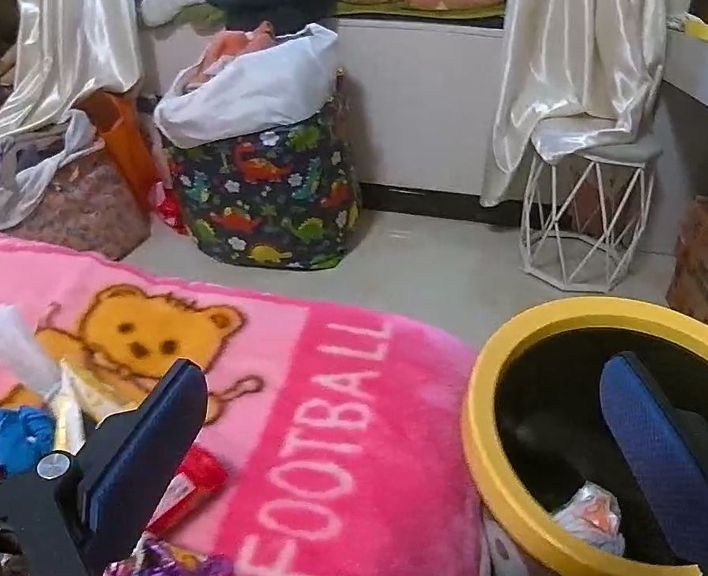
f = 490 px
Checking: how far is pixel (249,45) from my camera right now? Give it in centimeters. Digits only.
108.8
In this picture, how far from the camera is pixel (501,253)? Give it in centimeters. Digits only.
142.7
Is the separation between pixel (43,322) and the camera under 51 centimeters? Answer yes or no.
yes
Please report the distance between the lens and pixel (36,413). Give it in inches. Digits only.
11.0
